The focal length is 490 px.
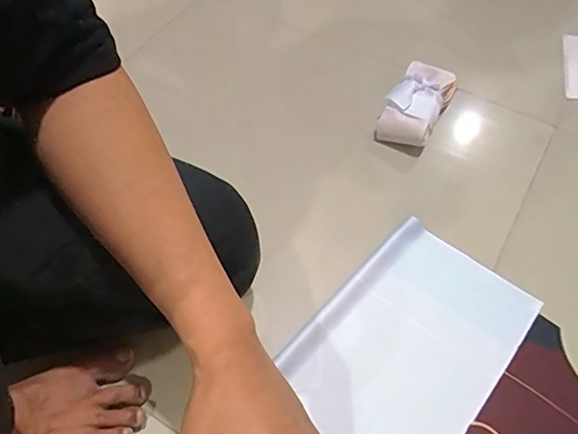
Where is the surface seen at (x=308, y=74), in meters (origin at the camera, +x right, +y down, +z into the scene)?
(0.027, -0.206, 0.737)

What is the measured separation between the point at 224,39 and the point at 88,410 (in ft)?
1.87

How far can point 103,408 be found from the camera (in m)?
0.44

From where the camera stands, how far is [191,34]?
789 mm

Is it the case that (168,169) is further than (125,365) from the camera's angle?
No

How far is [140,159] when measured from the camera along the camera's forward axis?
0.36 meters

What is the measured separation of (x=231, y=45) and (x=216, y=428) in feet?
1.99

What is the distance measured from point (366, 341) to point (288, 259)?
0.451ft

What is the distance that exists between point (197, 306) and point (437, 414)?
0.28m

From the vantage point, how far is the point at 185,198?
1.246 feet

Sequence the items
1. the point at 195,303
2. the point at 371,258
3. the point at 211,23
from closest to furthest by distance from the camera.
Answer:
the point at 195,303, the point at 371,258, the point at 211,23

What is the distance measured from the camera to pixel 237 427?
0.31 m

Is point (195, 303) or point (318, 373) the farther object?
point (318, 373)

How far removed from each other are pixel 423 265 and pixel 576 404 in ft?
0.66

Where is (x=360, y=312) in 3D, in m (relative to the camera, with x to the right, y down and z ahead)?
(0.078, 0.105, 0.530)

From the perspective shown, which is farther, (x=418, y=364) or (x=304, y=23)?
(x=304, y=23)

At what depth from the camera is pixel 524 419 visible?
0.46 m

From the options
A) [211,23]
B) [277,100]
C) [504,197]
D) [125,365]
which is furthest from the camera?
[211,23]

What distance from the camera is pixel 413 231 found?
580 millimetres

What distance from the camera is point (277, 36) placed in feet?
2.57

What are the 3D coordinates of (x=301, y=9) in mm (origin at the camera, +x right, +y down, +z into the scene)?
(19, -337, 836)

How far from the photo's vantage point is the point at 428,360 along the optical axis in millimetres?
499

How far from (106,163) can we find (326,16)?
1.907ft
